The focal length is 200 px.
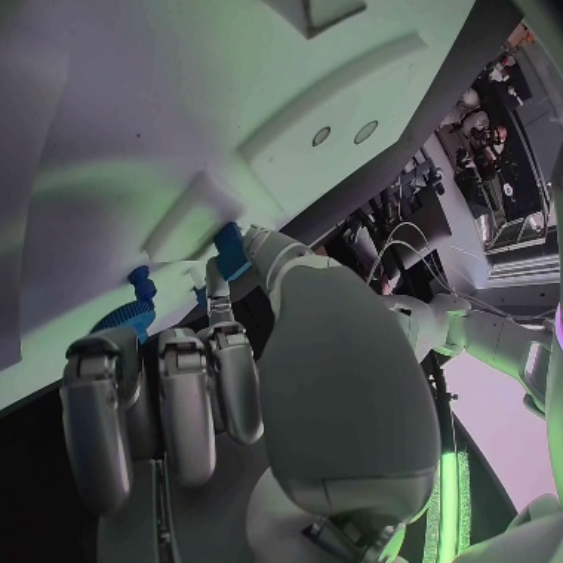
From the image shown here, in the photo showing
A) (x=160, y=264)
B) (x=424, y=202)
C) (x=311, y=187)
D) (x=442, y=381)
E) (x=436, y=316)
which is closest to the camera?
(x=160, y=264)

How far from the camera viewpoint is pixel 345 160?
157 mm

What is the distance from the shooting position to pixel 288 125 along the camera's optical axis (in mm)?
82

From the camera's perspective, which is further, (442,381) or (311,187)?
(442,381)

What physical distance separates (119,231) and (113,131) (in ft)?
0.142

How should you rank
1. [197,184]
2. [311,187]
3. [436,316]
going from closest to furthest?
[197,184], [311,187], [436,316]

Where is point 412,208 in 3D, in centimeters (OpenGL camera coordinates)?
(86.9, 40.6, -115.5)

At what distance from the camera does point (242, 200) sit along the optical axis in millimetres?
117

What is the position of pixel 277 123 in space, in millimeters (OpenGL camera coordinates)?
(-1, 58, -82)

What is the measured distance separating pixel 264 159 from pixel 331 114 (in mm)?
39

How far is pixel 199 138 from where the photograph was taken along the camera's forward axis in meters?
0.066

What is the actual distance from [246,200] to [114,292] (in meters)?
0.101

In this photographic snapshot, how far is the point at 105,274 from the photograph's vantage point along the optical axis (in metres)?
0.082

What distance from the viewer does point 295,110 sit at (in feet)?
0.262

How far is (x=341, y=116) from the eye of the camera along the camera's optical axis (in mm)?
93

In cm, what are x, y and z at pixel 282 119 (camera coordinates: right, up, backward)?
(0.1, 5.9, -8.1)

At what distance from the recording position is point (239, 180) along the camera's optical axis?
106mm

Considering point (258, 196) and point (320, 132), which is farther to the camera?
point (258, 196)

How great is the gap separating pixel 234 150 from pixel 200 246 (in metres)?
0.060

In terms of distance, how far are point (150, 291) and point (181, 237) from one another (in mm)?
36

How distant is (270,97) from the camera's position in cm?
7.0

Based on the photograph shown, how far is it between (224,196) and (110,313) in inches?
4.35

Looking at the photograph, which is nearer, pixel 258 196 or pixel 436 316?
pixel 258 196
